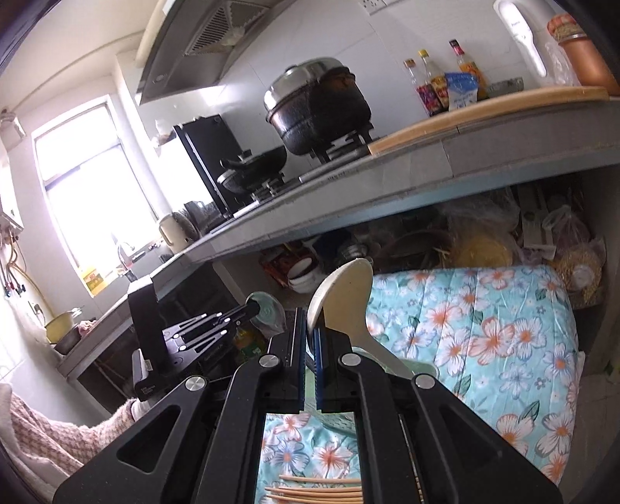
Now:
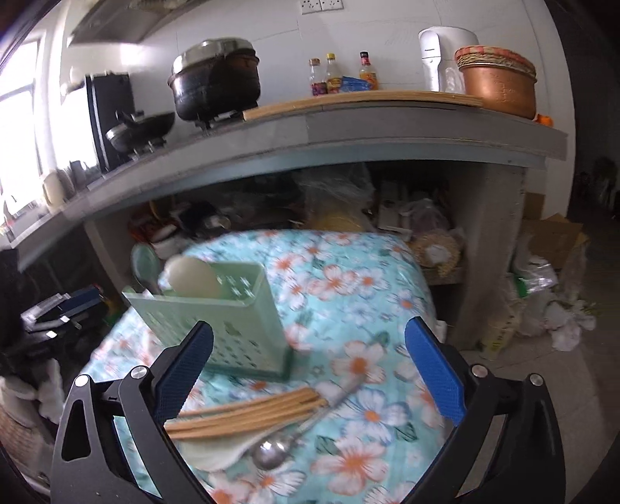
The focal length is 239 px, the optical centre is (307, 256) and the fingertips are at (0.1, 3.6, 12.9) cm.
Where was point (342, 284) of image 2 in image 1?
[501, 343]
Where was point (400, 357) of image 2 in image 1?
[545, 430]
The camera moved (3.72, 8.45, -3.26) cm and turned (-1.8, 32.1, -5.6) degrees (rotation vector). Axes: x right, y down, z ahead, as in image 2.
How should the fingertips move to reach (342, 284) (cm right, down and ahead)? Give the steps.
In image 1: (501, 343)
Lens distortion: too large to triangulate
Estimated depth ≈ 37.2 cm
Right of the camera ≈ 5.6 cm
Down from the camera ≈ 4.5 cm
From the fingertips = (right, down, depth) − fingertips = (5.6, 4.5, 37.2) − (0.1, 3.6, 12.9) = (5.5, 0.9, 24.3) cm
Is that point where the fingertips would close? no
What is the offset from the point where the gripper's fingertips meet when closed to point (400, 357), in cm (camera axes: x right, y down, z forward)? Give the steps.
In image 1: (545, 430)
Lens distortion: too large to triangulate
Estimated depth ≈ 25.4 cm
Right of the camera ≈ 11.3 cm
Down from the camera ≈ 12.2 cm
From the fingertips = (right, down, depth) − fingertips = (11.3, 12.2, 25.4) − (0.1, 3.6, 12.9) = (11.2, 8.6, 12.5) cm
Is that point where the fingertips would close? no
